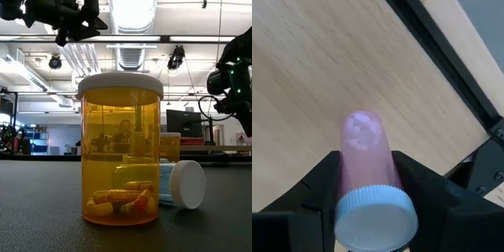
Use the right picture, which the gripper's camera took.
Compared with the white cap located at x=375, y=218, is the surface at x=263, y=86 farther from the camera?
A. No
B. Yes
B. Yes
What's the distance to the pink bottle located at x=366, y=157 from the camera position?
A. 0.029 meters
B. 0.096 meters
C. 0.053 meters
B. 0.096 meters
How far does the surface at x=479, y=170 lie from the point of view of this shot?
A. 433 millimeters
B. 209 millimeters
B. 209 millimeters
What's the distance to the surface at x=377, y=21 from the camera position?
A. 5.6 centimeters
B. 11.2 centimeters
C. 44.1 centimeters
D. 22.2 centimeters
B. 11.2 centimeters
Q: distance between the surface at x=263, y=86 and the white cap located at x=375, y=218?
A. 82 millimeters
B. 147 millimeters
A. 82 millimeters
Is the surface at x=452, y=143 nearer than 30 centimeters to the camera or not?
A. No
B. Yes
B. Yes
